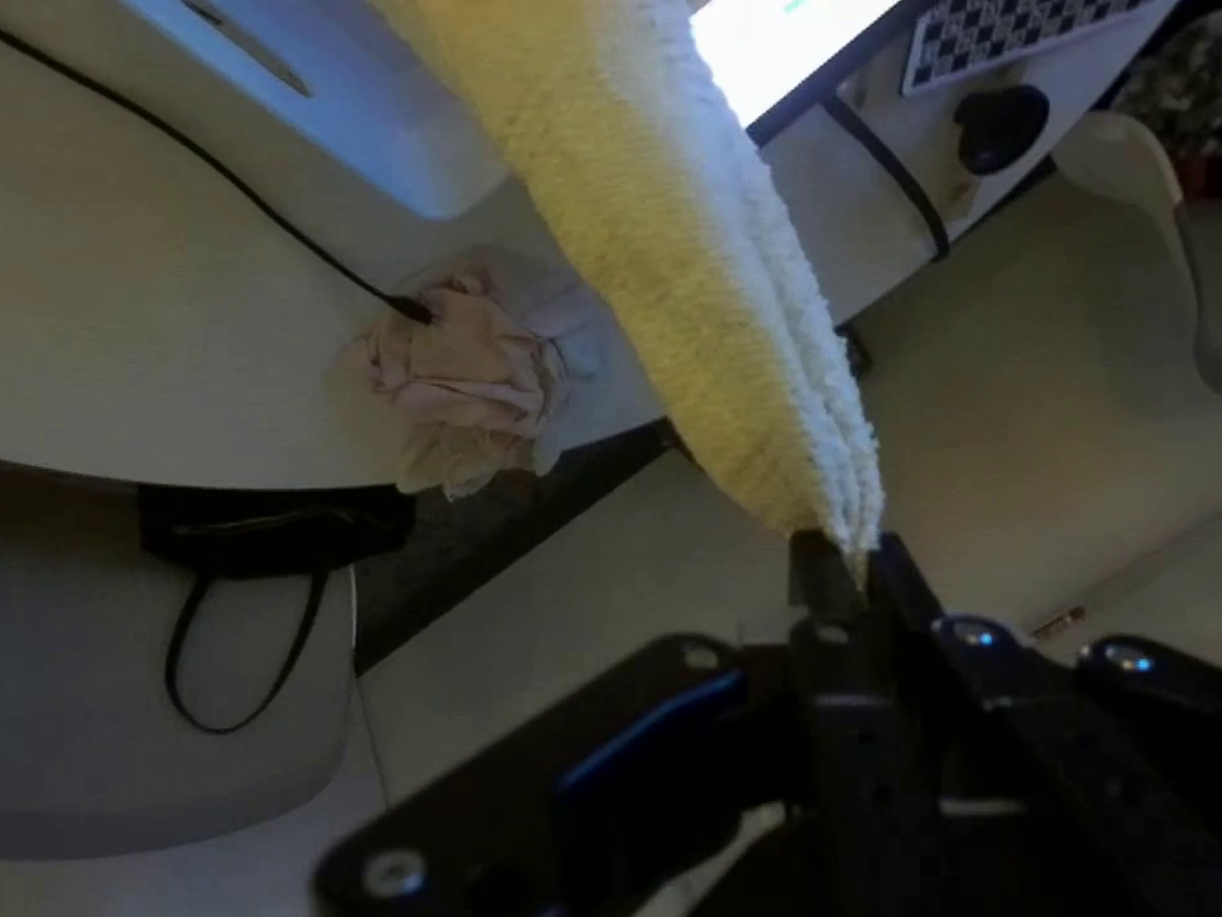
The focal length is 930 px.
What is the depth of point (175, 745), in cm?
103.3
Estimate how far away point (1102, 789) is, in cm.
9.0
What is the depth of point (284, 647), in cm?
112.9
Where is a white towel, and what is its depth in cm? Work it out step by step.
Pixel: (676, 282)
Endpoints: (604, 299), (772, 180)
Size in pixels = sqrt((772 - 604)**2 + (299 - 180)**2) = 206 px
Physical size ~ 3.3 cm
Depth = focal length * physical size / size in pixels = 930 * 3.3 / 206 = 14.9 cm
